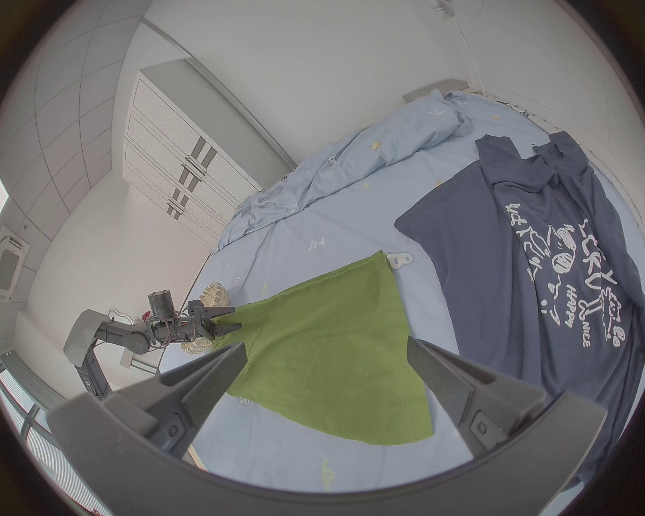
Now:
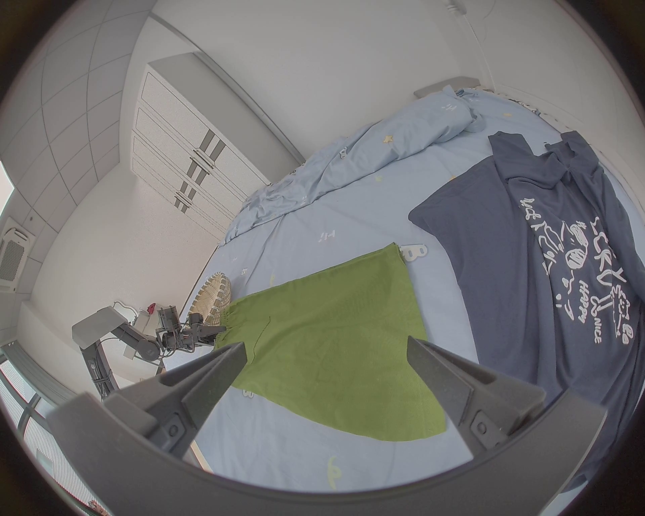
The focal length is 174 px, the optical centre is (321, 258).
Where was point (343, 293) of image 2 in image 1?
[331, 302]
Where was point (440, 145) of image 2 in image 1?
[427, 150]
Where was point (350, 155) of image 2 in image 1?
[339, 162]
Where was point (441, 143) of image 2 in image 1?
[428, 148]
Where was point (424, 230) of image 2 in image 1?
[410, 238]
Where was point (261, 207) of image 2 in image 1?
[252, 214]
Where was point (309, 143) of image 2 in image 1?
[300, 149]
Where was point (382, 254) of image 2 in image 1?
[370, 263]
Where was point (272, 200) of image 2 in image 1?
[263, 207]
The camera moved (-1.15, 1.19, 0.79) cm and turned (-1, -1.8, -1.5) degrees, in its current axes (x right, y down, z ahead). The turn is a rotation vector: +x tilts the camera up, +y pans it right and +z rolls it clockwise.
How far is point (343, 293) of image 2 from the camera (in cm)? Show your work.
In image 1: (331, 302)
Lens distortion: small
Without the rotation = (331, 302) rotated by (1, 1.8, 1.5) degrees = (335, 299)
Disparity in x = 335 - 343 = -8 px, too small to triangulate
Depth ≈ 28.0 cm
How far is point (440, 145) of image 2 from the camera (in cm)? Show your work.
In image 1: (427, 150)
Lens distortion: too large to triangulate
Depth ≈ 37.4 cm
